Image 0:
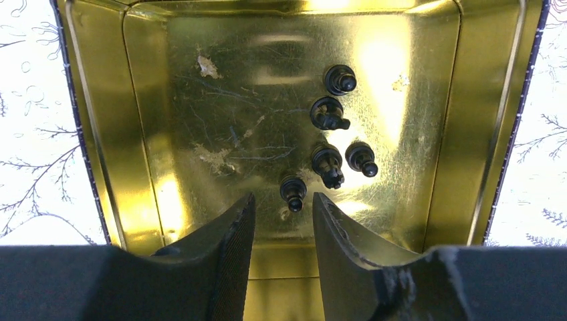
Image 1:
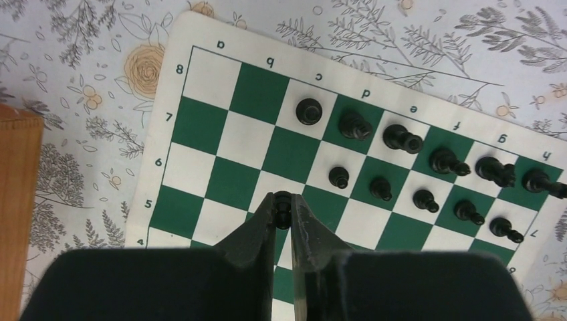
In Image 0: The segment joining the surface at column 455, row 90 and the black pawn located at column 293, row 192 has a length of 10.3 cm.
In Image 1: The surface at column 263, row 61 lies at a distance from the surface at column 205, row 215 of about 13.0 cm.
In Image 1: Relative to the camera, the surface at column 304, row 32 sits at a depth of 20.6 cm.
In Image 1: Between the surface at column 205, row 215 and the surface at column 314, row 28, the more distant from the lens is the surface at column 205, row 215.
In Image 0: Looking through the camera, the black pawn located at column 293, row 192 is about 16.6 cm away.
